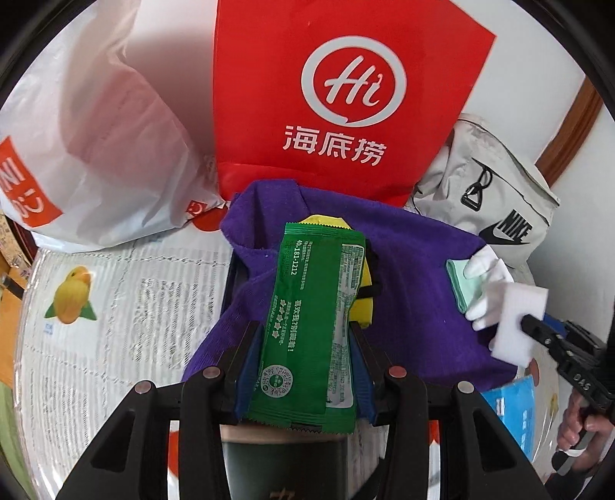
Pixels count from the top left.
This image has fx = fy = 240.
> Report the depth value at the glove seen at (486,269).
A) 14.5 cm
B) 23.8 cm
B
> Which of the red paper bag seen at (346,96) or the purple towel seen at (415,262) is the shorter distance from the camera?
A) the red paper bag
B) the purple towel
A
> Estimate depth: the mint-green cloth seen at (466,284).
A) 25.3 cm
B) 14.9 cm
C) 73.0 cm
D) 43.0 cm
A
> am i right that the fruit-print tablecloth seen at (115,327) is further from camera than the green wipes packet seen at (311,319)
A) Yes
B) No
A
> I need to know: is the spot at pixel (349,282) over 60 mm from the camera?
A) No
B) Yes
B
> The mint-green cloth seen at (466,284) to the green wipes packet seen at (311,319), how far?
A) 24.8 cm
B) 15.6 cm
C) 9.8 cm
A
